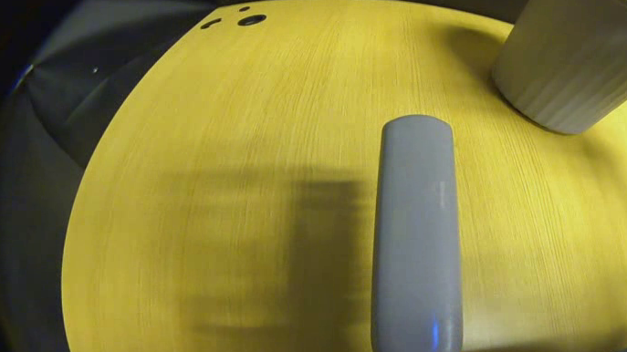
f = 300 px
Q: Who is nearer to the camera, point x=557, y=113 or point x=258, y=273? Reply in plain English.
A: Point x=258, y=273, it seems.
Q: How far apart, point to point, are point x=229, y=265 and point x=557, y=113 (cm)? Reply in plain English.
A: That's roughly 40.0 cm.
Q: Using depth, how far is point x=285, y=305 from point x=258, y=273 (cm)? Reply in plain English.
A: Approximately 3.6 cm.
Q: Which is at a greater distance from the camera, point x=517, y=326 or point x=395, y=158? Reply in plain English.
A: It would be point x=517, y=326.
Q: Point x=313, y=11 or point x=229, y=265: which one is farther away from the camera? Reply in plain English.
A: Point x=313, y=11.
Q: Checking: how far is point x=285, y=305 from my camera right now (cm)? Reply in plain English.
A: I'd say 20.6 cm.
